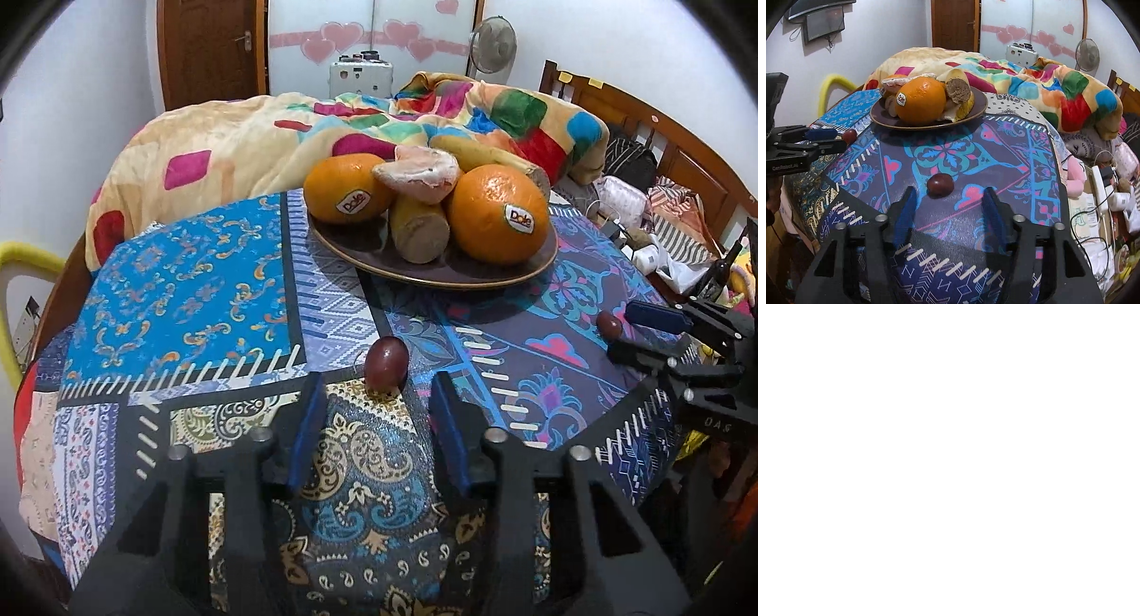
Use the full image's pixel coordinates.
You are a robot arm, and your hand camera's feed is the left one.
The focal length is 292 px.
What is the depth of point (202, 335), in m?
0.147
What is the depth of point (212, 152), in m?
0.403
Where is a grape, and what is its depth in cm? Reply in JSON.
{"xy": [386, 363], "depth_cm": 12.3}
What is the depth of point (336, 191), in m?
0.165
